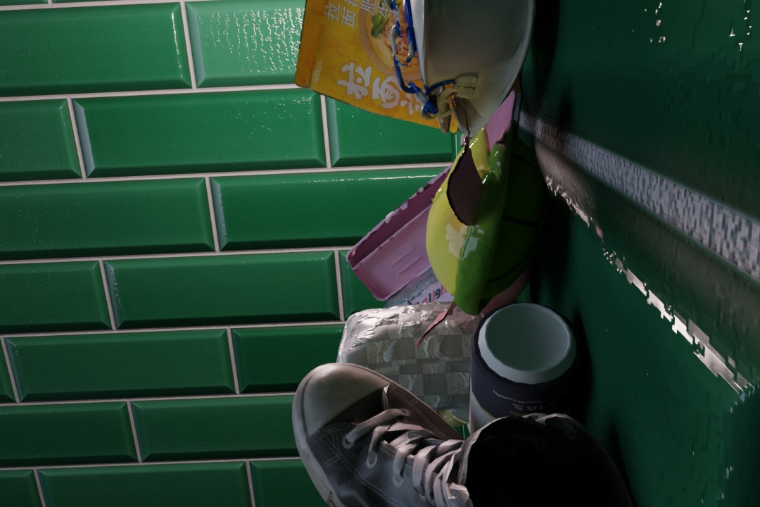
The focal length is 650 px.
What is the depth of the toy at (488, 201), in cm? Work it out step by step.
Opposite edges: (512, 90), (418, 343)
Real size ≈ 19.8 cm
Apparent size = √((512 − 418)² + (343 − 90)²) = 270 px
Depth = focal length × real size ÷ apparent size = 650 × 19.8 ÷ 270 = 47.7 cm
